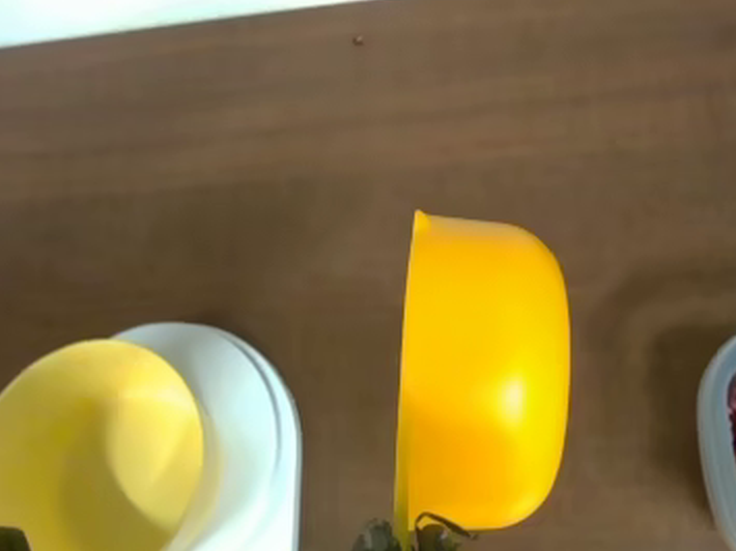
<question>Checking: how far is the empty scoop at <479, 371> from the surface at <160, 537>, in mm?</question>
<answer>284 mm</answer>
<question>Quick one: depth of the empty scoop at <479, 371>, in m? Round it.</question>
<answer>0.10 m</answer>
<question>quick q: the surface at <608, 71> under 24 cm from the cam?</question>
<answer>no</answer>
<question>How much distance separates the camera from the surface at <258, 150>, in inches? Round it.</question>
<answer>19 in</answer>
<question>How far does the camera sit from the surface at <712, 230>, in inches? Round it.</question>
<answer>15 in</answer>
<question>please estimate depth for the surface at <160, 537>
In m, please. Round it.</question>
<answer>0.33 m</answer>
